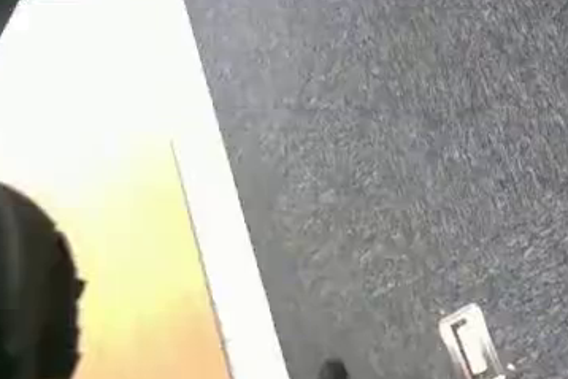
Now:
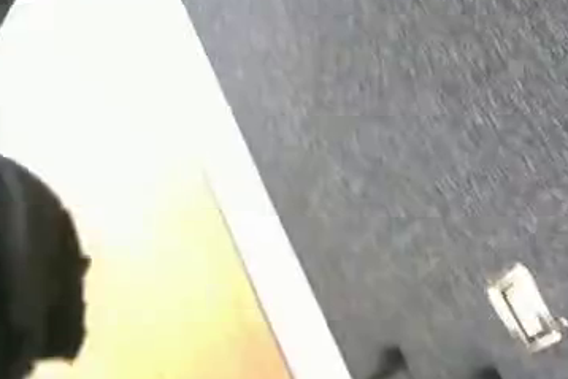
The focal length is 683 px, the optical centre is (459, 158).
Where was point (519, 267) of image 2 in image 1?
[473, 304]
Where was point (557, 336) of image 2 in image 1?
[501, 378]
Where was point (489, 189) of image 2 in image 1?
[456, 224]
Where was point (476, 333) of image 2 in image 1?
[422, 361]
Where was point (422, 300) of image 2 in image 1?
[374, 321]
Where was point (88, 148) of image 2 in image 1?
[60, 115]
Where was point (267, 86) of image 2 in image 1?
[251, 83]
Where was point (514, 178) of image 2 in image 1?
[482, 218]
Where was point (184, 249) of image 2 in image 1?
[143, 231]
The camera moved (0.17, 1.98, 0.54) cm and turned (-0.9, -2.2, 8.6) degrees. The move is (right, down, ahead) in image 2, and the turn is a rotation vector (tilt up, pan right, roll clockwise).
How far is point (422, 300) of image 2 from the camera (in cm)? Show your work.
In image 1: (374, 321)
Lens distortion: small
Without the rotation = (374, 321) rotated by (0.9, 2.2, -8.6) degrees = (425, 318)
Shift in y = 318 − 300 = 18 px
Pixels from centre = 318 − 158 = 160 px
Depth = (focal length × move down − pixels from centre × move ahead) ÷ shift = (683 × 1.98 − 160 × 0.54) ÷ 18 = (1352.34 − 86.4) ÷ 18 = 1265.94 ÷ 18 = 70.3 cm
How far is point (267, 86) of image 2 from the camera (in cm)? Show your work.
In image 1: (251, 83)
Lens distortion: small
Without the rotation = (251, 83) rotated by (0.9, 2.2, -8.6) degrees = (269, 103)
Shift in y = 103 − 86 = 17 px
Pixels from centre = 103 − 158 = -55 px
Depth = (focal length × move down − pixels from centre × move ahead) ÷ shift = (683 × 1.98 − (-55) × 0.54) ÷ 17 = (1352.34 − (-29.7)) ÷ 17 = 1382.04 ÷ 17 = 81.3 cm
